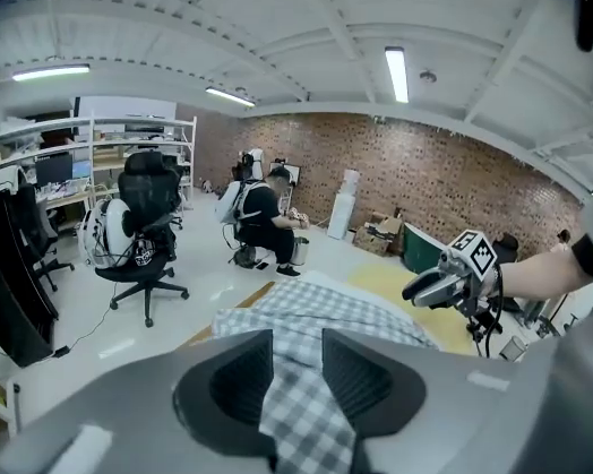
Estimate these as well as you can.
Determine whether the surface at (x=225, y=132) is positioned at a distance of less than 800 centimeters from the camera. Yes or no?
yes
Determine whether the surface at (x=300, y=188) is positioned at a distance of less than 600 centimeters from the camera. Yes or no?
yes
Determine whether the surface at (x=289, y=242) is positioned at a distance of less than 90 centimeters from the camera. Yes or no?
no
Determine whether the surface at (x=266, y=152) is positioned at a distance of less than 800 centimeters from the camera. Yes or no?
yes
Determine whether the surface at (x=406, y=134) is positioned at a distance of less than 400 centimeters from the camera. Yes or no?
yes
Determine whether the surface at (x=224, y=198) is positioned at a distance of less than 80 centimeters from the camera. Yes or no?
no
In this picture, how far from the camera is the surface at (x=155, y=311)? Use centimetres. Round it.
Roughly 102 centimeters.
